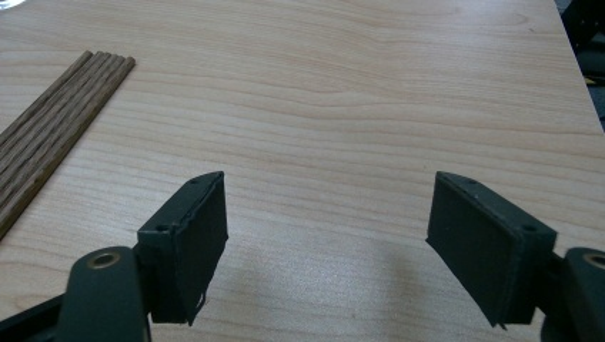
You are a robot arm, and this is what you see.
**Which one's further back, the spot at x=237, y=34 or the spot at x=179, y=267?**
spot at x=237, y=34

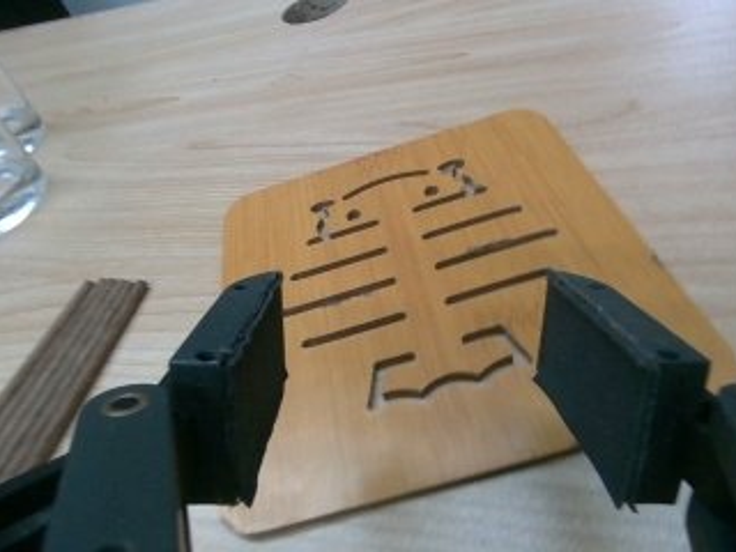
**Which one's further back, the spot at x=173, y=47 or the spot at x=332, y=449?**
spot at x=173, y=47

